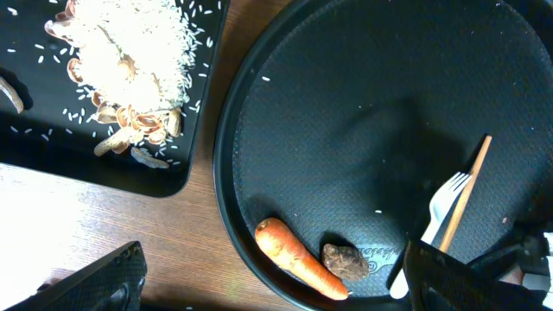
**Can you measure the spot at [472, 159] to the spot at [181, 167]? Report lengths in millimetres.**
about 289 mm

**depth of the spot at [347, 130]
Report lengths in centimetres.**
about 26.5 cm

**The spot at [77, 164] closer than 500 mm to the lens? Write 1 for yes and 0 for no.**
1

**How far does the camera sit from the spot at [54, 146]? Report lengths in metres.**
about 0.245 m

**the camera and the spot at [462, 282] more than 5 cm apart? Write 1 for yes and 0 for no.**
1

